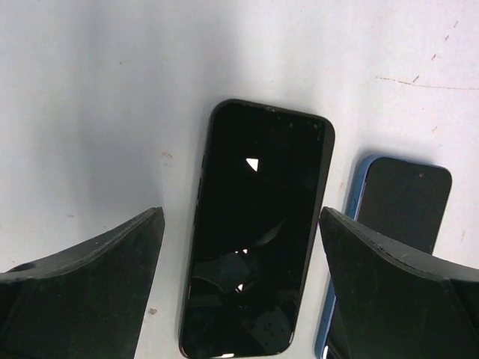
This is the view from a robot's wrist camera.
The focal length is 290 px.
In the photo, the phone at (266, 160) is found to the right of the gripper.
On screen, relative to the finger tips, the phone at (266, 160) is higher.
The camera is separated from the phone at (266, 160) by 16.0 centimeters.
